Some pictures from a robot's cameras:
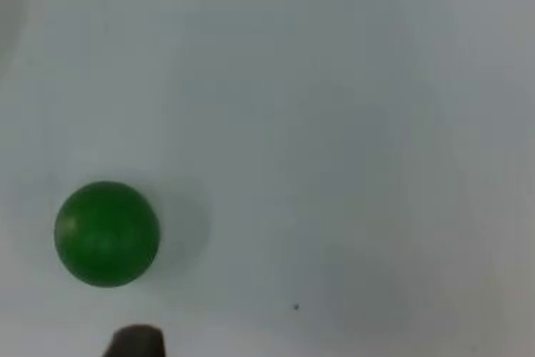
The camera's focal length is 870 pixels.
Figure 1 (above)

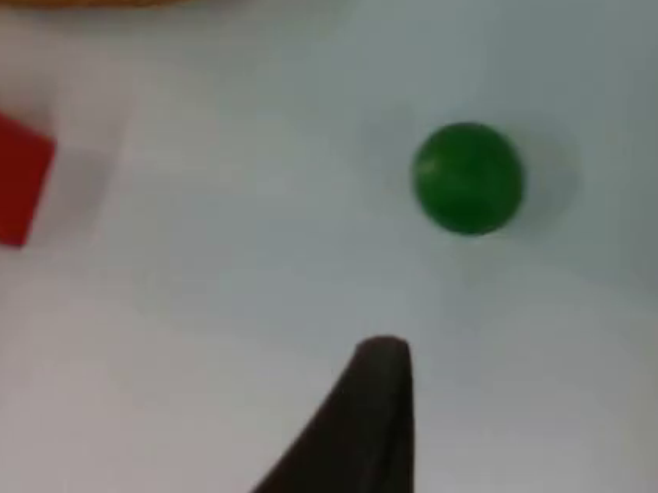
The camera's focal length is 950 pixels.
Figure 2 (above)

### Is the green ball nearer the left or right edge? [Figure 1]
left

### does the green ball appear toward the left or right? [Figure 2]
right

